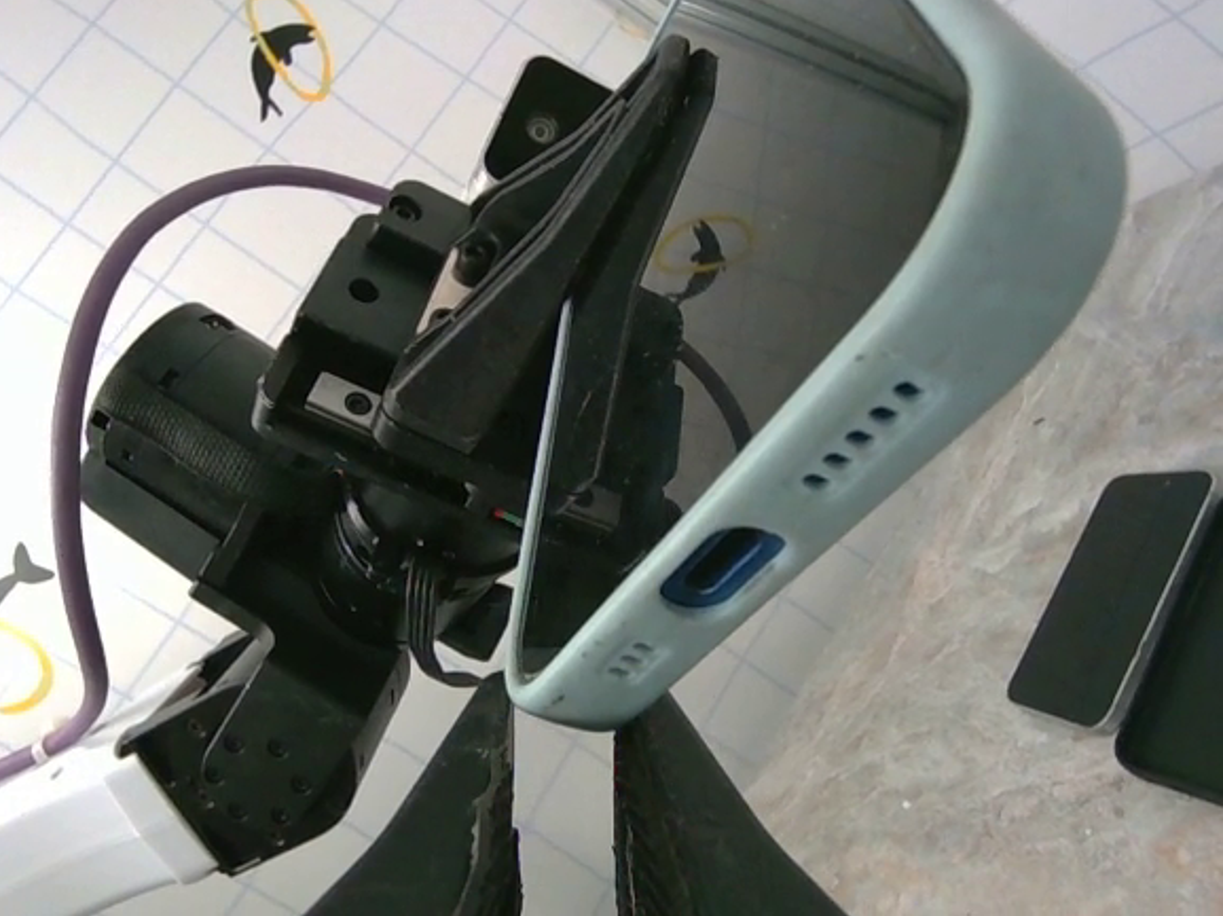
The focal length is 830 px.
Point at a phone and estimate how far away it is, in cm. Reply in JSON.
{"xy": [1080, 673], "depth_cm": 41.0}
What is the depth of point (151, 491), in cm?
24.8
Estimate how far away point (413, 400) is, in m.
0.157
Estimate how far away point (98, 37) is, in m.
0.700
